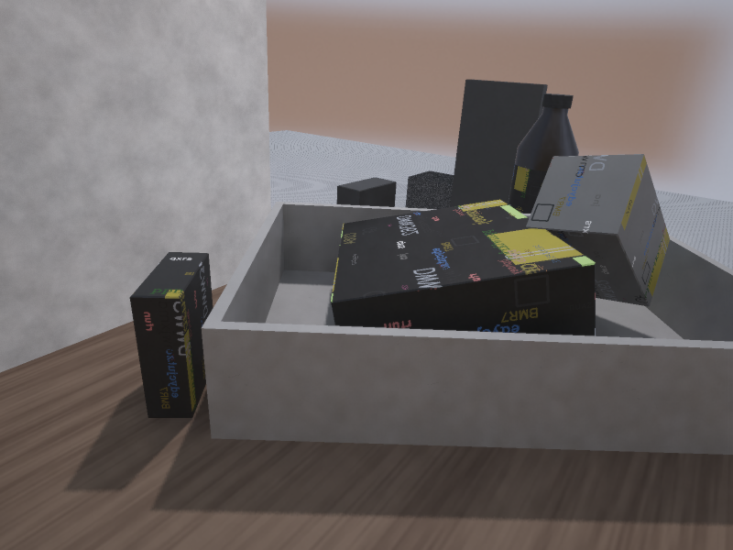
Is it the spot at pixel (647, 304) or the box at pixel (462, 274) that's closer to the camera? The box at pixel (462, 274), by the look of it.
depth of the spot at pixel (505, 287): 0.289 m from the camera.
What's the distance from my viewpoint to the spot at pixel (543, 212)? 0.370 m or so.
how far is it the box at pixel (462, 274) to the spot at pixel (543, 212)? Approximately 0.113 m.
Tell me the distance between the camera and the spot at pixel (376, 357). Close to 0.271 m.
